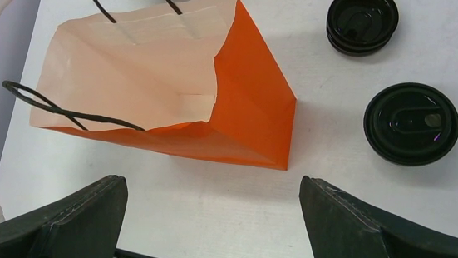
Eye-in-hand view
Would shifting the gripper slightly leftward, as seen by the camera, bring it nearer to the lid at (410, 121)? No
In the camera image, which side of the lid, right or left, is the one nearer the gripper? Left
